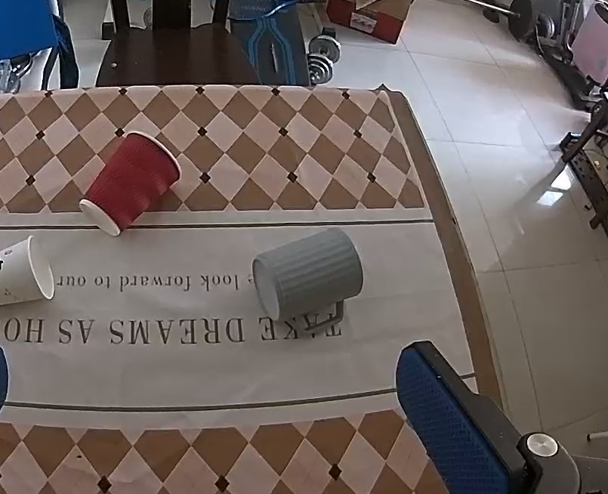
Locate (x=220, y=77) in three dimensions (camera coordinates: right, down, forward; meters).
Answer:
(-0.222, -0.470, 1.214)

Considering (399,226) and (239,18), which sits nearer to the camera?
(399,226)

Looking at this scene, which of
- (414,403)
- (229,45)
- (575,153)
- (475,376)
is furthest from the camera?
(575,153)

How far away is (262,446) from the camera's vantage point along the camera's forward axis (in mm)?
470

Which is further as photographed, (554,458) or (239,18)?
(239,18)

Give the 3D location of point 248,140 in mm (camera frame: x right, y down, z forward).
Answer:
(-81, -158, 671)

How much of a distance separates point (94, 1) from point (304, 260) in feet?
6.991

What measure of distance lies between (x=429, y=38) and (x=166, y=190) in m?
2.199

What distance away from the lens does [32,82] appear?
102.3cm

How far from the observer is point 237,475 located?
17.66 inches

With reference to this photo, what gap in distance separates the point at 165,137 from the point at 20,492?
51.3cm

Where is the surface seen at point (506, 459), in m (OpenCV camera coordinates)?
(0.041, 0.041, 0.078)

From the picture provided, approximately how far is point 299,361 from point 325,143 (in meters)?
0.337

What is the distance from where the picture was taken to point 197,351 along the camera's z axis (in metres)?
0.504

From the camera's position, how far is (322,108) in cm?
73.9

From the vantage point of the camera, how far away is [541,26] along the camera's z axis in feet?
8.247

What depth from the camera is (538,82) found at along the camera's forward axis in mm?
2359

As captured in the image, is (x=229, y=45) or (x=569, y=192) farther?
(x=569, y=192)

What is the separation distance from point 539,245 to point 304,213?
145.3 cm

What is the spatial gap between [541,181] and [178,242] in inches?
73.55

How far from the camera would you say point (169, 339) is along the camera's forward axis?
0.503 metres

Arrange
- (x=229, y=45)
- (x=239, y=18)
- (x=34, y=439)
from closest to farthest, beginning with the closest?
1. (x=34, y=439)
2. (x=229, y=45)
3. (x=239, y=18)

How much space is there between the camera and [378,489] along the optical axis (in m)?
0.474
